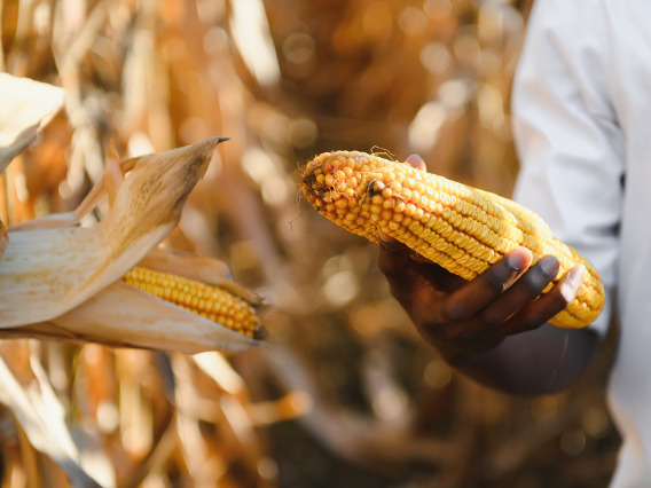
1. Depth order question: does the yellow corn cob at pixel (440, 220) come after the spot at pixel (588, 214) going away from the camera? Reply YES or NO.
NO
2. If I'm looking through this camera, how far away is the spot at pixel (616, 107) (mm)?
790mm
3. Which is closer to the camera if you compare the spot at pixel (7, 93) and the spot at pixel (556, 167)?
the spot at pixel (7, 93)
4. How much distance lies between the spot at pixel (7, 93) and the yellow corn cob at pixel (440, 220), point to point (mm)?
324mm
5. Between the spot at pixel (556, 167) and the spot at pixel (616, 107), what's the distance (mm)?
71mm
